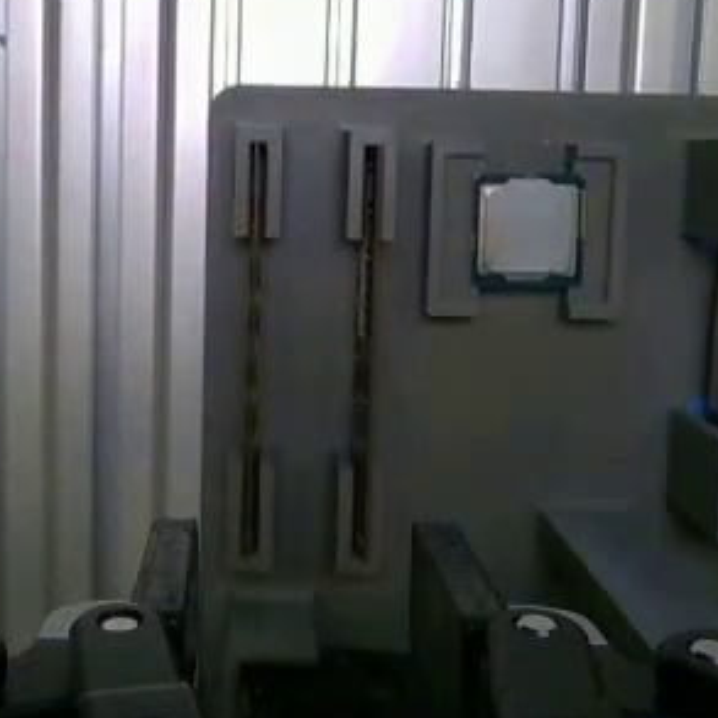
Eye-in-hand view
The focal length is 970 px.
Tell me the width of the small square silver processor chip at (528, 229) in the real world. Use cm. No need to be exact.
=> 3 centimetres, roughly.
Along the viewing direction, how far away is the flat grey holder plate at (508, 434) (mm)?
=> 331 millimetres or so.
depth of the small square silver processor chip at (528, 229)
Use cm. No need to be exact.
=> About 31 centimetres from the camera.
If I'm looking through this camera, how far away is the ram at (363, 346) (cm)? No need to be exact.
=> Roughly 33 centimetres from the viewpoint.
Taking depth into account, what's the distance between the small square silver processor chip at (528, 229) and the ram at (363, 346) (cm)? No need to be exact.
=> Roughly 7 centimetres in a straight line.
